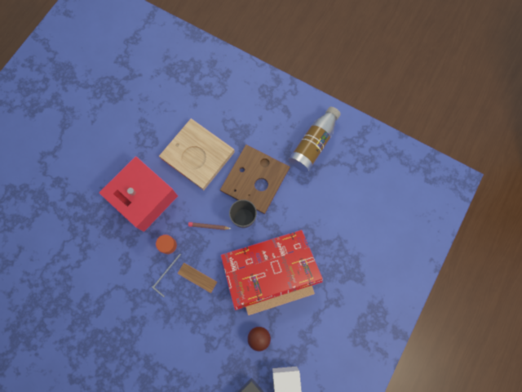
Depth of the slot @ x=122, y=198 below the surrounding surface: 2.2 cm
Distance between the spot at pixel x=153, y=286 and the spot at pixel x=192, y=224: 14.1 cm
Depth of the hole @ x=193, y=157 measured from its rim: 0.7 cm
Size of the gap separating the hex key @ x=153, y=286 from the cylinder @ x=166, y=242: 1.2 cm
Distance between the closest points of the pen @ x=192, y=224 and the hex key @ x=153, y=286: 5.7 cm
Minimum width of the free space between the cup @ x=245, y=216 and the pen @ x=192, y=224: 1.3 cm
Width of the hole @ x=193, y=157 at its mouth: 5.2 cm
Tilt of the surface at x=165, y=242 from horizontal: 0 degrees
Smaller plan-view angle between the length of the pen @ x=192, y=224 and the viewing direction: 86 degrees
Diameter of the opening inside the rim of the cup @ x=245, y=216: 4.9 cm
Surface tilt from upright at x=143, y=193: 90 degrees
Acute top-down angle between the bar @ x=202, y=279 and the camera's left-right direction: 29 degrees
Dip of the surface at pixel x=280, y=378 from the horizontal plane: 0 degrees
